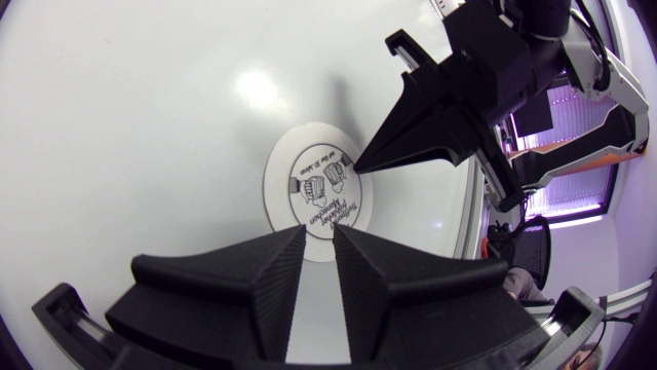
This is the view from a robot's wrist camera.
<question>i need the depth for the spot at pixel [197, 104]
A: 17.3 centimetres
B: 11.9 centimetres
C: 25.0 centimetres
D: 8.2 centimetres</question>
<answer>B</answer>
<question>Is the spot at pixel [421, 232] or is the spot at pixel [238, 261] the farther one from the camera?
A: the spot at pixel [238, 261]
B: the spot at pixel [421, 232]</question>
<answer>B</answer>
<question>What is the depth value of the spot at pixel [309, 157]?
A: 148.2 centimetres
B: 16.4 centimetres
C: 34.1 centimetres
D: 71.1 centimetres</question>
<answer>B</answer>
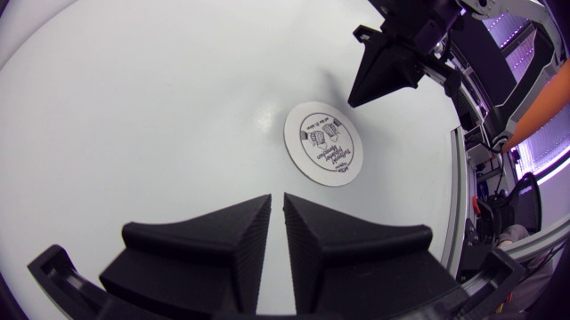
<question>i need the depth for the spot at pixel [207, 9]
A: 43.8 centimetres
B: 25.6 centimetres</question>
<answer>B</answer>
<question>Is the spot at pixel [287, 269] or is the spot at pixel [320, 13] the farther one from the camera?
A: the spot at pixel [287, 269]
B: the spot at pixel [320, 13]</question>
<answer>B</answer>
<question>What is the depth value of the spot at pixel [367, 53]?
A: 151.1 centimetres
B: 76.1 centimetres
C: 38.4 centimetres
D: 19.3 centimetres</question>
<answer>D</answer>
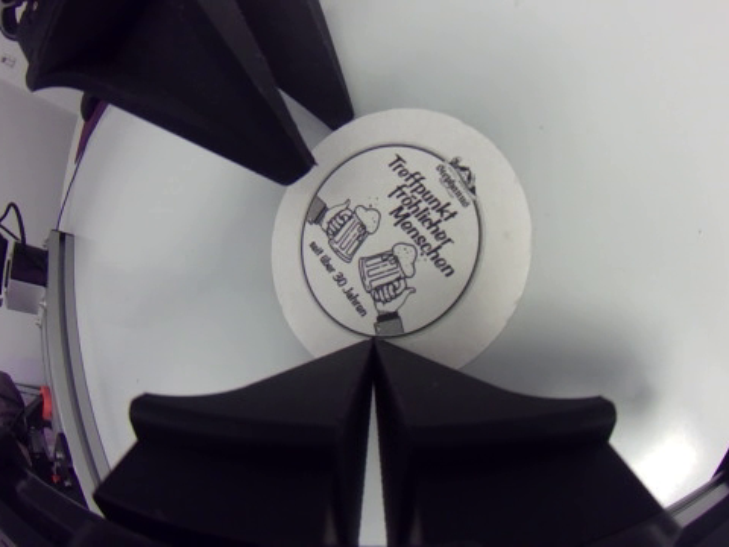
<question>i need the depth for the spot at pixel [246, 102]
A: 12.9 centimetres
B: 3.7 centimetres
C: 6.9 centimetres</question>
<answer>C</answer>
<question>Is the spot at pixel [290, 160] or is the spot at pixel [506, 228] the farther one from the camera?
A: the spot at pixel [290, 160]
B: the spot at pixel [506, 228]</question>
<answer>B</answer>
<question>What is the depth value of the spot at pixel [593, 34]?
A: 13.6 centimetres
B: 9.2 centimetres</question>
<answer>B</answer>
